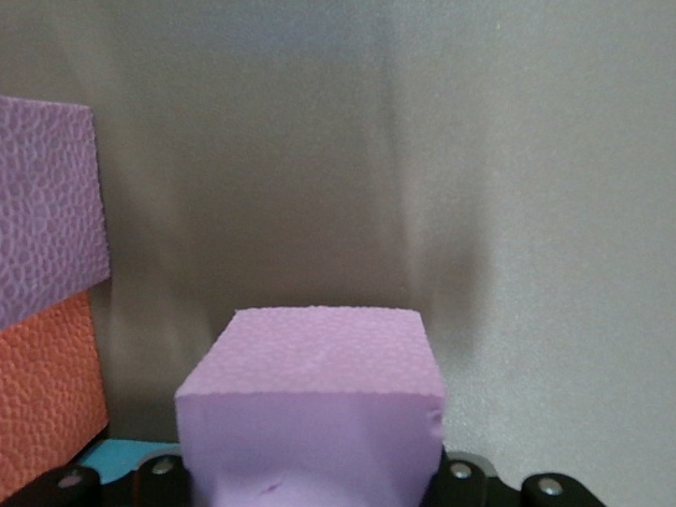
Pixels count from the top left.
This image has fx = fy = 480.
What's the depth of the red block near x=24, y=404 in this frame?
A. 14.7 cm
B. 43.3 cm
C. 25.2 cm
A
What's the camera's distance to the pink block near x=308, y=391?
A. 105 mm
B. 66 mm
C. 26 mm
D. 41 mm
A
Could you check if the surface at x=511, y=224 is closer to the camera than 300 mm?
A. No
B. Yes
B
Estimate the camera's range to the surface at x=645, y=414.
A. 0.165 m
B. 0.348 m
A
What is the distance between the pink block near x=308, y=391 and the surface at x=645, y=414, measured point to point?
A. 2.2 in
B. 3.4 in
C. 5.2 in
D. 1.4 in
C
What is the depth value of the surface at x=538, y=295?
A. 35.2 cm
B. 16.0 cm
B
